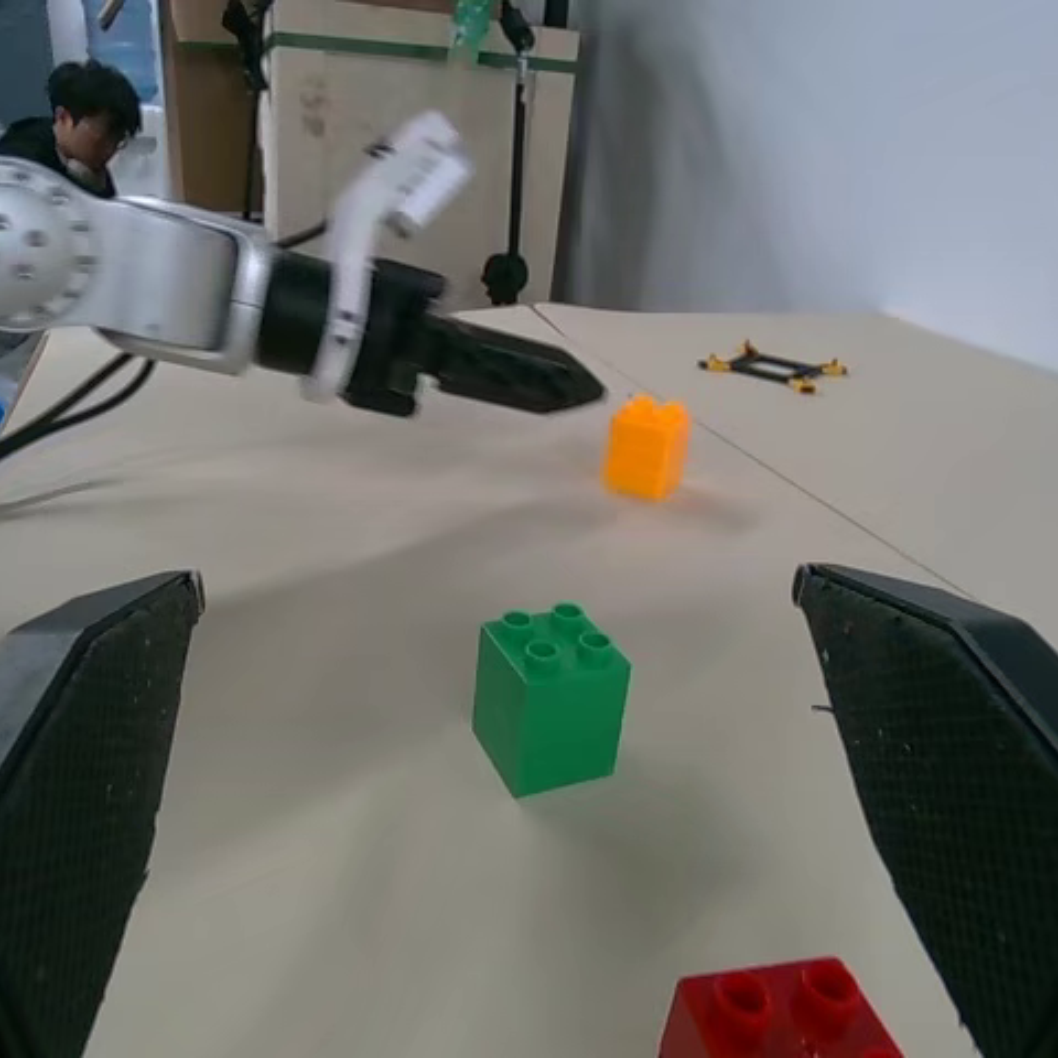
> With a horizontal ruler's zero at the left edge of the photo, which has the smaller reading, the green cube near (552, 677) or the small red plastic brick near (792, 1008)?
the green cube
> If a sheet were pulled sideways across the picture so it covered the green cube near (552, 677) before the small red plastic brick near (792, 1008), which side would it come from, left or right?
left
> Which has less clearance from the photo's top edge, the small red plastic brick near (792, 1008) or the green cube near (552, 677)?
the green cube
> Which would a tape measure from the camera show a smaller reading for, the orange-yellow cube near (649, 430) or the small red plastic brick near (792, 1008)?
the small red plastic brick
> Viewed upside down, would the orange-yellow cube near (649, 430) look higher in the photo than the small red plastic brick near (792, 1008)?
no
